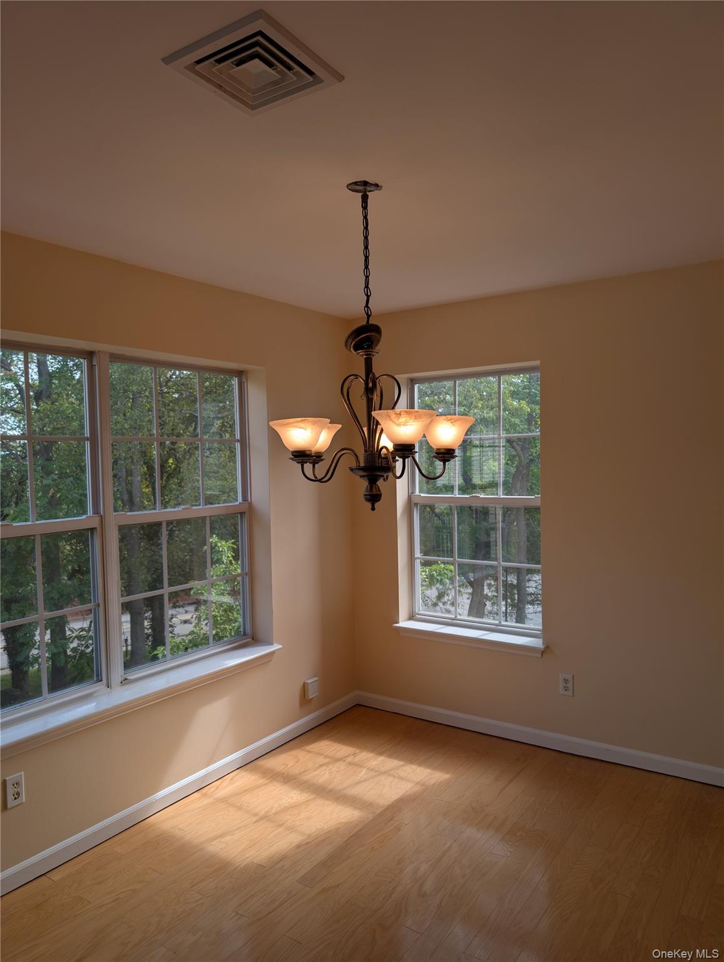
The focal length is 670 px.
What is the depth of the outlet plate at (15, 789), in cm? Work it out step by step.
Opposite edges: (13, 775), (14, 807)
Physical size ≈ 12.1 cm
Apparent size = sqrt((14 - 13)^2 + (807 - 775)^2) = 32 px
Depth = focal length * physical size / apparent size = 670 * 12.1 / 32 = 253.3 cm
